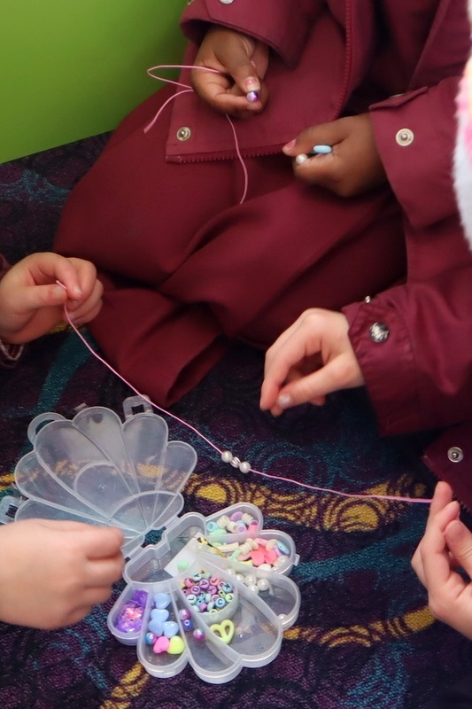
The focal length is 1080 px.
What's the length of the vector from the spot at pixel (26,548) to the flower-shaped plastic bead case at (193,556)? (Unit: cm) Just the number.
14.1

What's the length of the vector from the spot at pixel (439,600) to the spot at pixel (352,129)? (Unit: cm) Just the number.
35.1

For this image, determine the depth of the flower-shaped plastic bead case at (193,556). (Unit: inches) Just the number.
30.6

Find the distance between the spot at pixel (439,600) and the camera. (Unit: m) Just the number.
0.684

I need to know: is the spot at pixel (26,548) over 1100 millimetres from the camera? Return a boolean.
False

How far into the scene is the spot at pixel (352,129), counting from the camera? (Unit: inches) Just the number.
32.1

